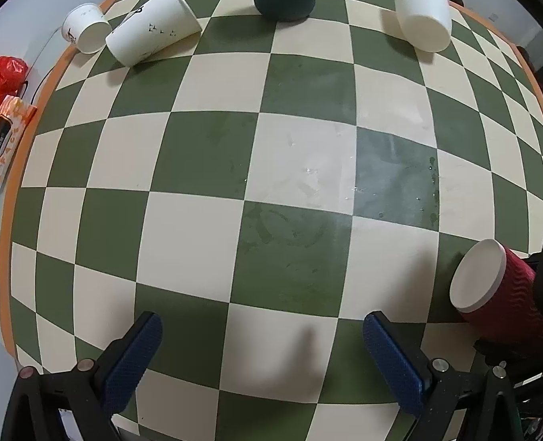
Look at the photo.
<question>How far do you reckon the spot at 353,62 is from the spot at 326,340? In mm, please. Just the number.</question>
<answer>256</answer>
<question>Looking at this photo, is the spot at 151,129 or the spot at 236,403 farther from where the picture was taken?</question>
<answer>spot at 151,129</answer>
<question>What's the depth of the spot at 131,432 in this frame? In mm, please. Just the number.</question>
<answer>153</answer>
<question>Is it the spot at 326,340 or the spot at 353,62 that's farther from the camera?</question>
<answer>spot at 353,62</answer>
